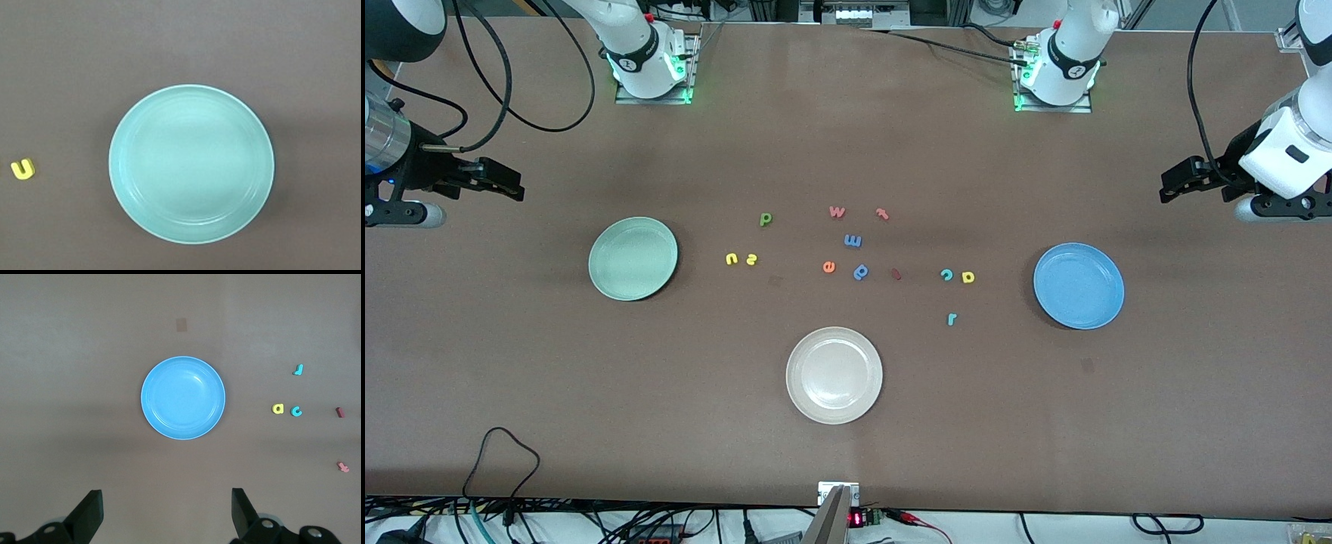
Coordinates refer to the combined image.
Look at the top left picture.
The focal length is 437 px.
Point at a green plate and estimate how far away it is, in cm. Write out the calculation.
Pixel: (190, 162)
Opposite edges: (108, 164), (274, 164)
Size in pixels = 274 - 108 = 166 px
Actual size ≈ 20.0 cm
Depth = focal length × actual size / size in pixels = 437 × 20.0 / 166 = 52.7 cm
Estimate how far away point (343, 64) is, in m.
0.52
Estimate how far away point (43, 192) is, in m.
0.56
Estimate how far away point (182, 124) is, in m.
0.53
